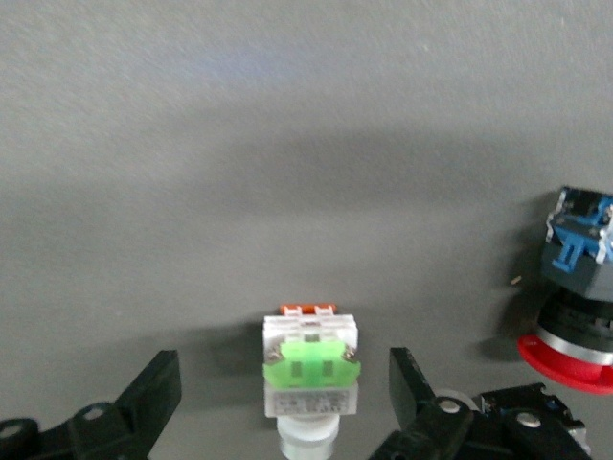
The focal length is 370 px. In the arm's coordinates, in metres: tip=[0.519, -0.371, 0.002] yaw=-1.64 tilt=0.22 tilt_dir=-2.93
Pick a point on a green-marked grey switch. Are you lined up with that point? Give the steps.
Green-marked grey switch: at (308, 368)
Where the gripper would land: (286, 374)
Gap right in the picture ≈ 0.009 m
Gap up in the picture ≈ 0.017 m
Picture right, in the arm's axes = (cos(yaw), sin(yaw)) = (cos(-1.64), sin(-1.64)) = (-0.069, -0.998)
Picture up, in the arm's axes = (-sin(yaw), cos(yaw)) = (0.998, -0.069)
Move = gap right × picture right + gap up × picture up = 0.009 × (-0.069, -0.998) + 0.017 × (0.998, -0.069) = (0.016, -0.010) m
Goal = tip + move = (0.519, -0.371) + (0.016, -0.010) = (0.535, -0.381) m
Length of the move = √(0.016² + (-0.010)²) = 0.019 m
Lined up (within 0.02 m)? 0.019 < 0.02, so yes
